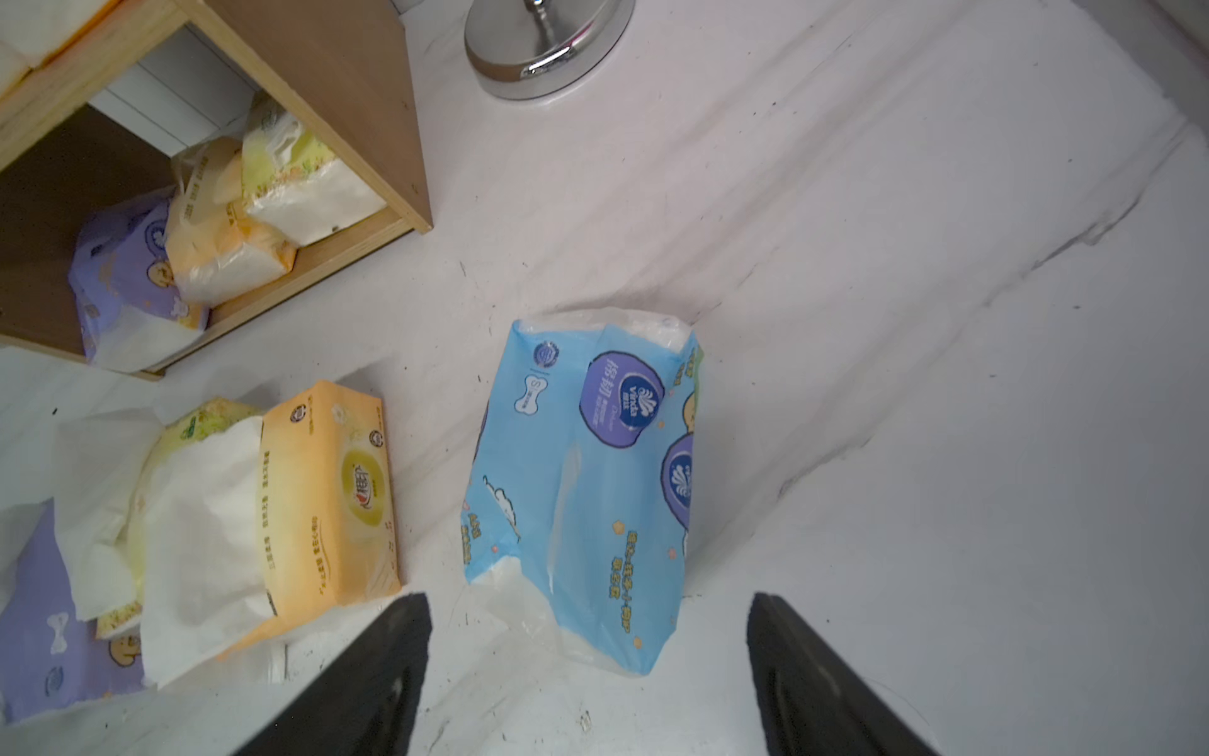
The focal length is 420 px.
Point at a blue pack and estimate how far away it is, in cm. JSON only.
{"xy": [589, 472], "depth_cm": 17.7}
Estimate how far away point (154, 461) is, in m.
0.264
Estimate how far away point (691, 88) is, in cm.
29.3
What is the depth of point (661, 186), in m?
0.276
